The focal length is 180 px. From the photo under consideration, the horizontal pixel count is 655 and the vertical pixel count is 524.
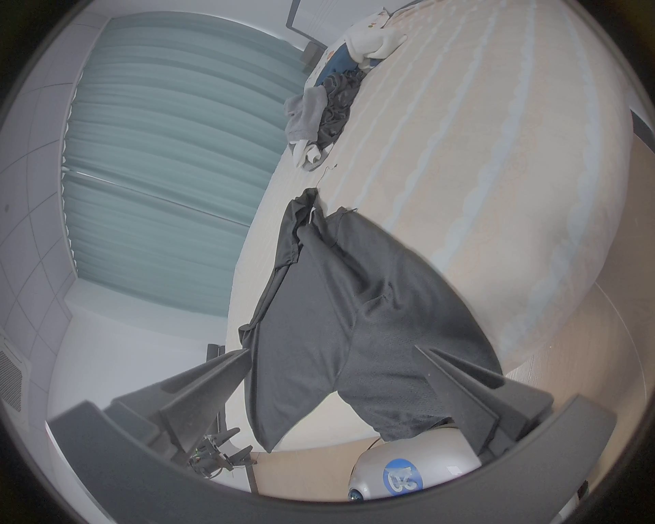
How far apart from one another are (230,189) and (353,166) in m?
1.609

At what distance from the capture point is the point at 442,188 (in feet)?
0.458

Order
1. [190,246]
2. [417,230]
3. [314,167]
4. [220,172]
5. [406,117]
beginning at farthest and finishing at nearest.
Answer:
[190,246] → [220,172] → [314,167] → [406,117] → [417,230]

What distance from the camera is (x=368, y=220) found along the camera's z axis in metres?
0.218

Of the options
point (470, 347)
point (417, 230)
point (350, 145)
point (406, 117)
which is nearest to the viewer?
point (470, 347)

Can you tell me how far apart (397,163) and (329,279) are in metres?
0.169

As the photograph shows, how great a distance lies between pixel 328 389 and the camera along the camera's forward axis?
0.620 ft

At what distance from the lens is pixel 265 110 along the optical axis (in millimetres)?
1144

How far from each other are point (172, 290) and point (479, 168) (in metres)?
2.883

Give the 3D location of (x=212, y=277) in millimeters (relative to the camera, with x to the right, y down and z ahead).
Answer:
(-1441, 186, 1992)

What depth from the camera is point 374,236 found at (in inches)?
7.55

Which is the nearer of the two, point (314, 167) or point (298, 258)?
point (298, 258)

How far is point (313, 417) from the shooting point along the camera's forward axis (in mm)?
200

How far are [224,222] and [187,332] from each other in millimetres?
1683

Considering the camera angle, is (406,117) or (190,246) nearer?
(406,117)

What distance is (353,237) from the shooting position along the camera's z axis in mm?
227

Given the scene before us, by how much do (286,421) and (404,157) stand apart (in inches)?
17.64

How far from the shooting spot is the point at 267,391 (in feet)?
1.105

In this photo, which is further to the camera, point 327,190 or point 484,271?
point 327,190

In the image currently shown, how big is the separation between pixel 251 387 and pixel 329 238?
0.446 m

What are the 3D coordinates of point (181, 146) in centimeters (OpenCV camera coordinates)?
(-125.0, -99.8, 107.4)

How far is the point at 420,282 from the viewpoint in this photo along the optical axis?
0.132 meters

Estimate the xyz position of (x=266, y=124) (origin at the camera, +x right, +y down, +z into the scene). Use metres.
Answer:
(-0.509, -1.172, 1.220)
